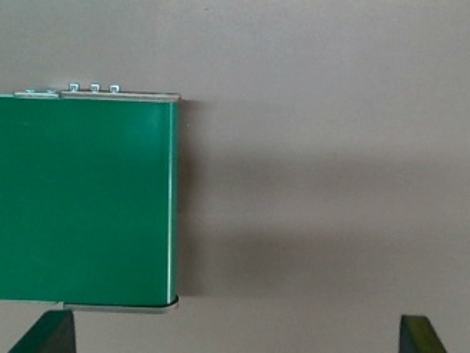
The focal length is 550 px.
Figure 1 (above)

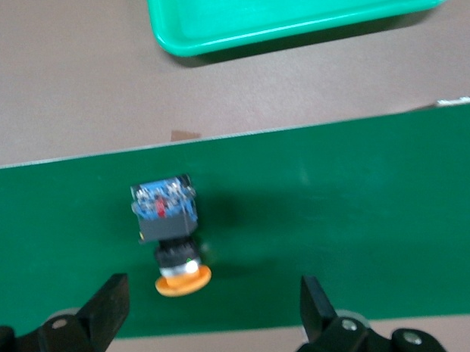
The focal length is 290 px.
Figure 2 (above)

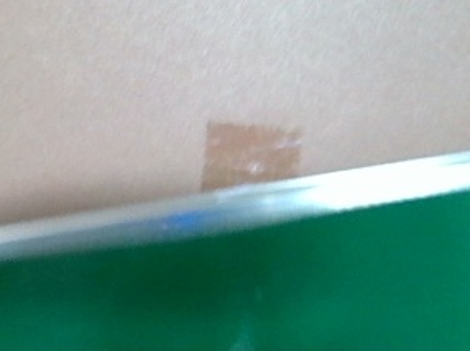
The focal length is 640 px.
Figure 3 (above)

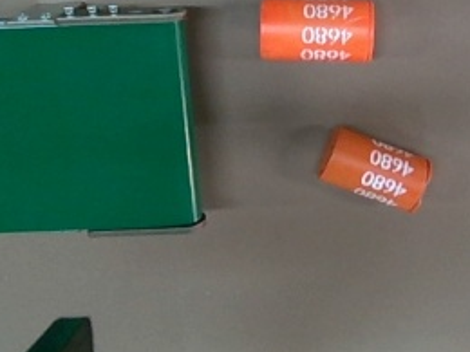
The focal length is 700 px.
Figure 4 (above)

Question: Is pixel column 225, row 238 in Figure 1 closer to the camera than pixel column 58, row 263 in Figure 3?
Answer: no

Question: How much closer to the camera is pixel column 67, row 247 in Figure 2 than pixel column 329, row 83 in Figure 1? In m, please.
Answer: 0.212 metres

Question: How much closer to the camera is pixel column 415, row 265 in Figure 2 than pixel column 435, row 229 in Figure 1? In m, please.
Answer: 0.252 metres

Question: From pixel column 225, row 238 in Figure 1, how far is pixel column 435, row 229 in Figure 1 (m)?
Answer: 0.177 metres

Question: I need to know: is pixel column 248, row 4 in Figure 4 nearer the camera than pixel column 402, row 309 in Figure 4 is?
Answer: yes

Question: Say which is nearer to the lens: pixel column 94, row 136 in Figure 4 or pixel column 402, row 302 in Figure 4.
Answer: pixel column 94, row 136 in Figure 4

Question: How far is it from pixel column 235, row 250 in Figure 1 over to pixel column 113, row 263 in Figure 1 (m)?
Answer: 0.108 metres

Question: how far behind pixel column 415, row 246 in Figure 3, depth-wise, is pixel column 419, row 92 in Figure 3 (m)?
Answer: 0.069 metres

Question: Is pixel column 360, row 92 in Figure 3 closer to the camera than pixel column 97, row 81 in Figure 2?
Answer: yes

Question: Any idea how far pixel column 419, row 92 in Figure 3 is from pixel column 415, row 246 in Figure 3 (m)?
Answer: 0.082 metres

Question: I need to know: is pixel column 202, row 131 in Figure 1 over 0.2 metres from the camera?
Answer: yes

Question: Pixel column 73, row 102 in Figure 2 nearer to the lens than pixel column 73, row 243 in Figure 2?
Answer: no

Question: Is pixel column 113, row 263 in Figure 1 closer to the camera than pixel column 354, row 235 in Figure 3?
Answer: no

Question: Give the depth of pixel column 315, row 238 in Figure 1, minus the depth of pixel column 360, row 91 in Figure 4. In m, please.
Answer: -0.070 metres

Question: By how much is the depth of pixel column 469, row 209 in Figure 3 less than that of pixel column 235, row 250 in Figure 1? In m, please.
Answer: 0.345 metres

